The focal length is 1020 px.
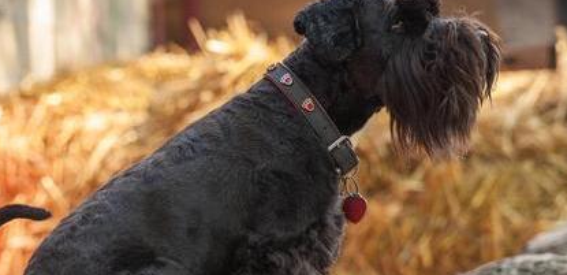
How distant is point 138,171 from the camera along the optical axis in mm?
3042

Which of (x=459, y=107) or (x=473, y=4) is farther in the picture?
(x=473, y=4)

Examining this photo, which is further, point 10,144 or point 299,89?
point 10,144

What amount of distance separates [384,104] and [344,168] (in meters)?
0.30

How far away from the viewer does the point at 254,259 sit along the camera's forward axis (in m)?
2.95

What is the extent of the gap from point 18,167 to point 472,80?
351 cm

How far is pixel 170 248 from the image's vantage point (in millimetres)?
2873

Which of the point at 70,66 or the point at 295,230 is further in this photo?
the point at 70,66

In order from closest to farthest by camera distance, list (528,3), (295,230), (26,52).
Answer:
(295,230)
(26,52)
(528,3)

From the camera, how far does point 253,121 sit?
10.2 ft

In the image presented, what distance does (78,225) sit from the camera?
9.54 ft

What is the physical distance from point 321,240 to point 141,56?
7.08 metres

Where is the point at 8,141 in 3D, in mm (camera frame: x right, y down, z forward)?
(-1624, 24, 5997)

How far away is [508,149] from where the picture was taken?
677 cm

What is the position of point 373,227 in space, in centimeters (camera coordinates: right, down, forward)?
(55, 55, 621)

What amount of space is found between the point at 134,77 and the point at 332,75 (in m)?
4.68

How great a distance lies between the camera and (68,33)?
8154mm

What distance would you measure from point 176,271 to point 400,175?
12.4 feet

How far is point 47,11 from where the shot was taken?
7602mm

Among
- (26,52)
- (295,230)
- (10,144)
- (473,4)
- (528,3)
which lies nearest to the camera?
(295,230)

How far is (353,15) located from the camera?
3.21 m

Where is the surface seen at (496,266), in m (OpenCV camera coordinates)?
(0.92, 0.56, 4.45)

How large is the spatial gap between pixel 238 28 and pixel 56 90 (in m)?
1.59
